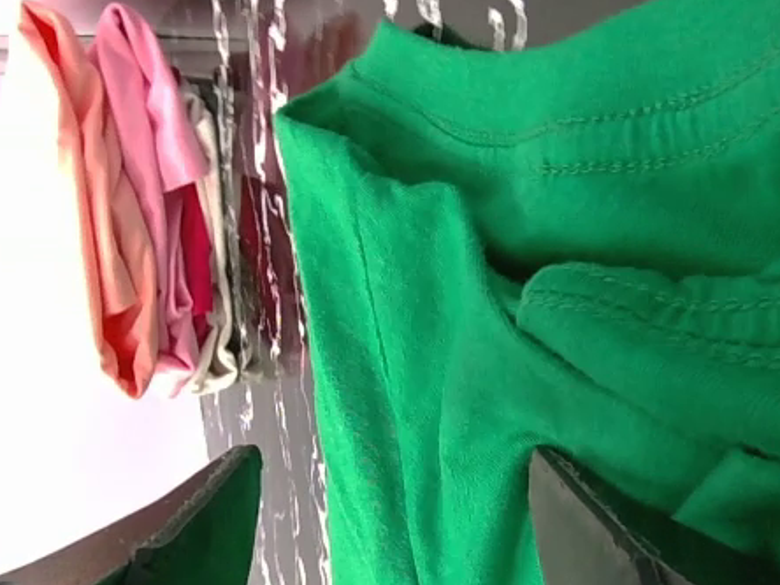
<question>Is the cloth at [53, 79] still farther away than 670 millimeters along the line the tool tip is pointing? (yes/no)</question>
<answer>No.</answer>
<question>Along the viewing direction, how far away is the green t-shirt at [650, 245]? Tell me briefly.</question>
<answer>Estimated at 109 millimeters.</answer>
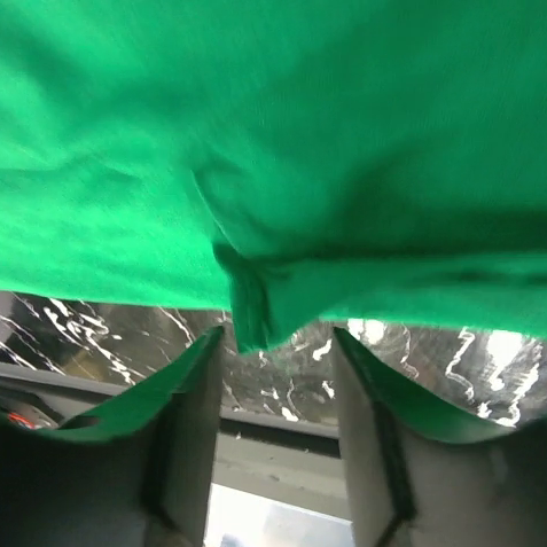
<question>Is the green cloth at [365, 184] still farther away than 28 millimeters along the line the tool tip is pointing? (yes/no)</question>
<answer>No.</answer>
